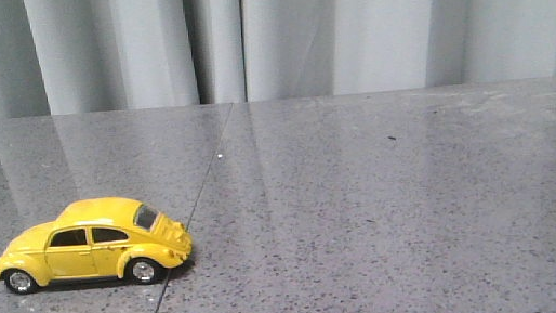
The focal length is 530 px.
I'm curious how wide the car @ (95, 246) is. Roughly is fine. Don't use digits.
Five centimetres.
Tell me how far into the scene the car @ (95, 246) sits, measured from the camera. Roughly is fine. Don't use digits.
Twenty-nine centimetres.
